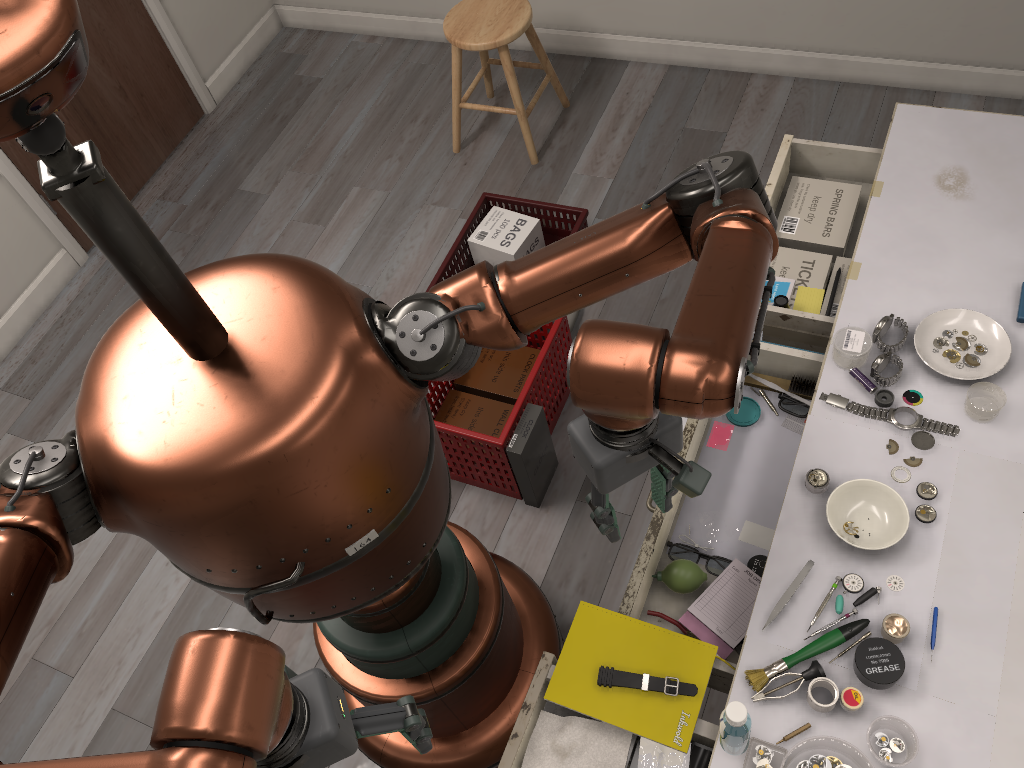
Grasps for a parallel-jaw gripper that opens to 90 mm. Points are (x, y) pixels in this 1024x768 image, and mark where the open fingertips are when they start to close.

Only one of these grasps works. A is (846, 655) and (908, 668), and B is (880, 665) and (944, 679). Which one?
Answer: A

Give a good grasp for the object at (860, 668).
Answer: [[846, 650], [908, 683]]

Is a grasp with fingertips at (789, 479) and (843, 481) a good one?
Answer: Yes

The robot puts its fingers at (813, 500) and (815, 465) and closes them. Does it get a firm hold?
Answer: Yes

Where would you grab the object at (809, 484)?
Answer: [[794, 486], [838, 481]]

